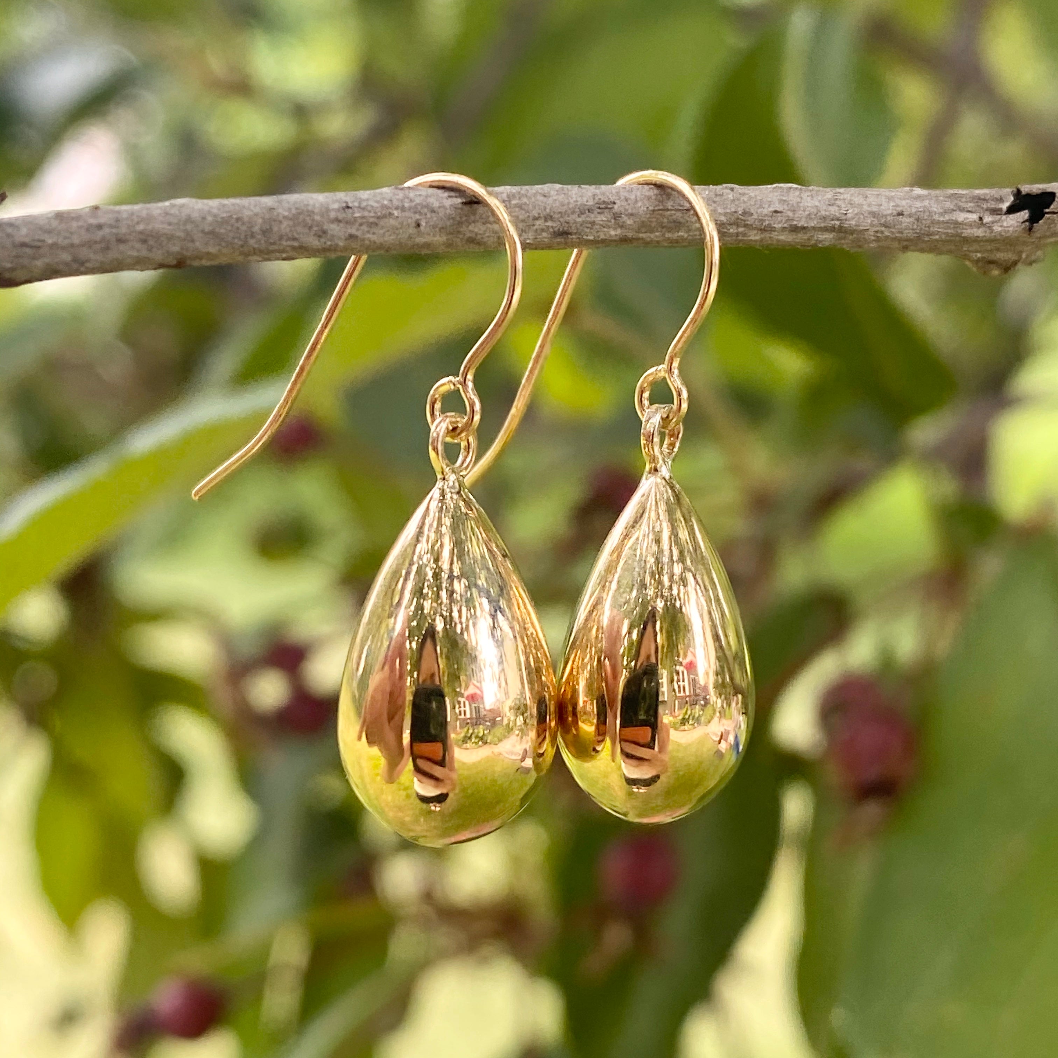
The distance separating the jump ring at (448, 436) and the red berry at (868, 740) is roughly 3.9 cm.
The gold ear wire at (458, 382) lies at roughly 8.7 cm from the camera.
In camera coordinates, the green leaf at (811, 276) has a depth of 12.2 cm.
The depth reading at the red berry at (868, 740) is 11.1 cm.
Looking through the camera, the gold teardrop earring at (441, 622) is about 8.2 cm away.
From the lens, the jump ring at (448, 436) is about 8.8 cm away.
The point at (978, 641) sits 11.8 cm from the camera.
